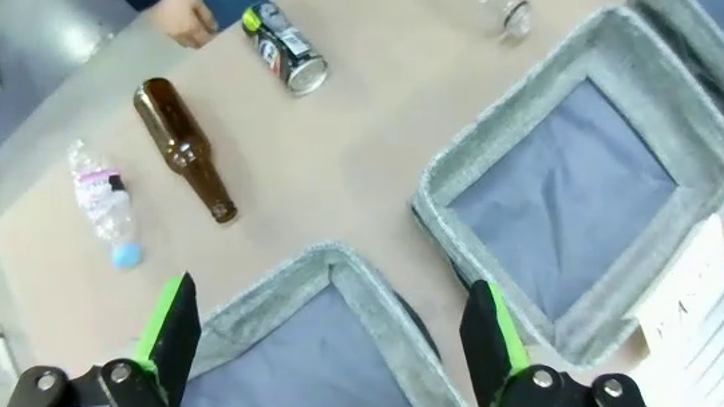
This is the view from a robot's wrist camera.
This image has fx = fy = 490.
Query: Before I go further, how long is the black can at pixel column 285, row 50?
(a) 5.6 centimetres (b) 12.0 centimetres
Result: (b) 12.0 centimetres
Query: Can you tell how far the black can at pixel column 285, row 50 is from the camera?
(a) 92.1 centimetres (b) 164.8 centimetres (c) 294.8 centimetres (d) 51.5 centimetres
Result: (d) 51.5 centimetres
